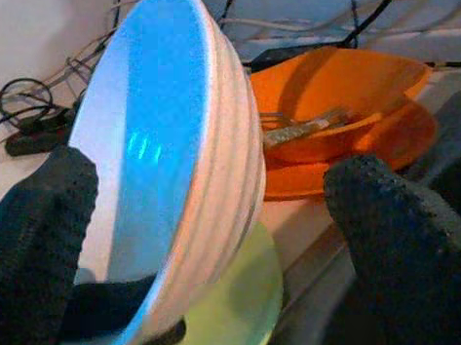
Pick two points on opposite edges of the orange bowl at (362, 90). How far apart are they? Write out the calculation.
Physical size ≈ 15.0 cm
Opposite edges: (286, 116), (428, 69)
Apparent size = √((428 - 286)² + (116 - 69)²) = 150 px
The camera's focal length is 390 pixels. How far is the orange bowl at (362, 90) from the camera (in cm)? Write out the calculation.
Depth = focal length · physical size / apparent size = 390 · 15.0 / 150 = 39.0 cm
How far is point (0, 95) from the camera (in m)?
0.716
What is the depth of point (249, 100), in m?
0.147
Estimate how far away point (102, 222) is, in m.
0.247
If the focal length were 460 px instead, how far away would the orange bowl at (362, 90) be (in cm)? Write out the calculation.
Depth = focal length · physical size / apparent size = 460 · 15.0 / 150 = 46.0 cm
